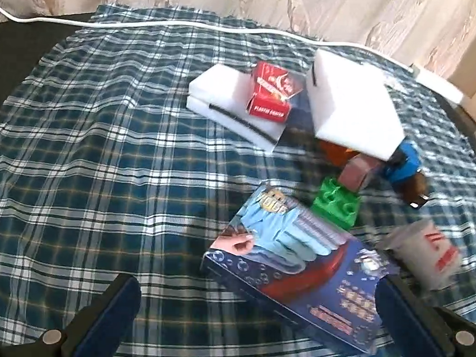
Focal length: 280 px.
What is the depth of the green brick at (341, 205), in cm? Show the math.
True size ≈ 3.1 cm
Endpoints: (318, 192), (357, 214)
Size in the image = √((357 − 318)² + (214 − 192)²) = 45 px
Depth = focal length × true size ÷ size in the image = 280 × 3.1 ÷ 45 = 19.3 cm
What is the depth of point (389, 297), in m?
0.09
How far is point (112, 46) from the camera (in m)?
0.29
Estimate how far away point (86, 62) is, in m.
0.25
